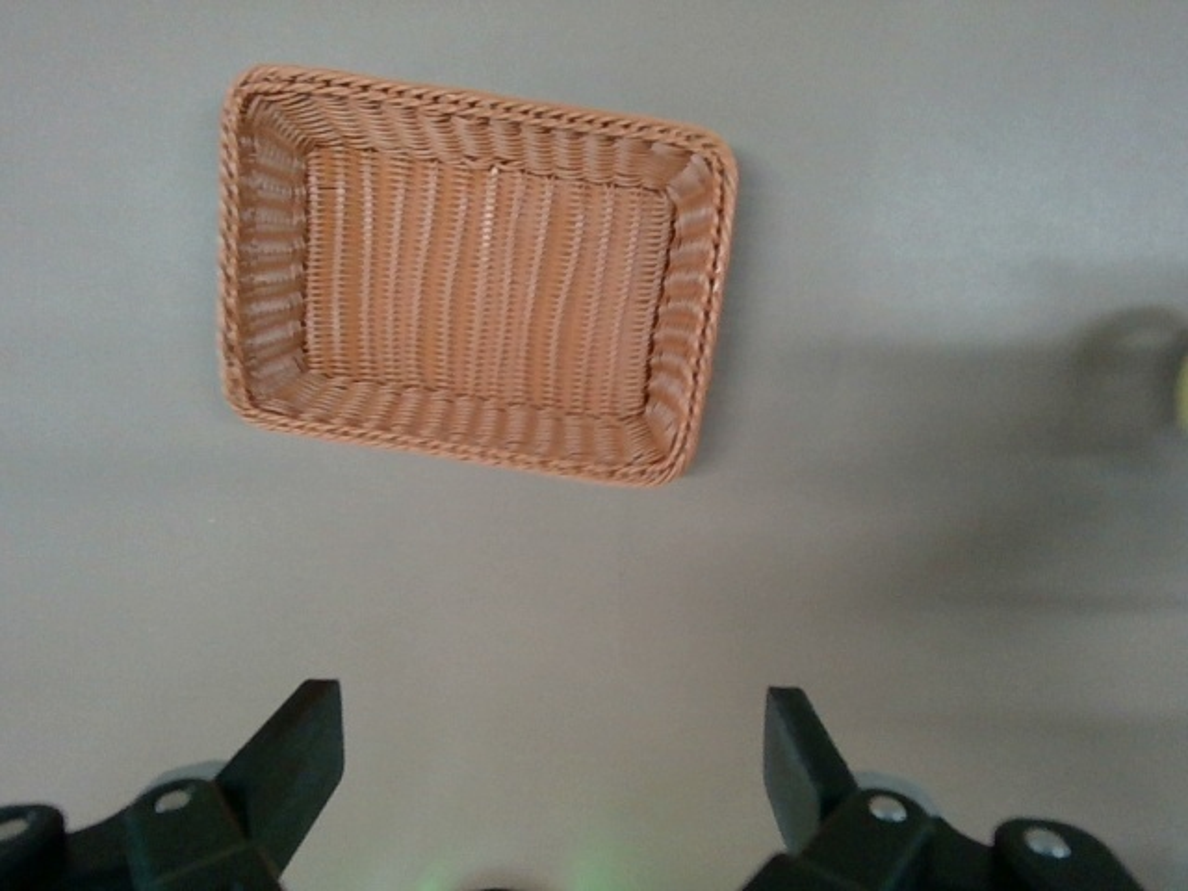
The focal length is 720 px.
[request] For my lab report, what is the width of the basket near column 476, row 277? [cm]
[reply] 35 cm wide.
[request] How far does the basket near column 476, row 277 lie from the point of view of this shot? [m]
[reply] Close to 0.55 m.
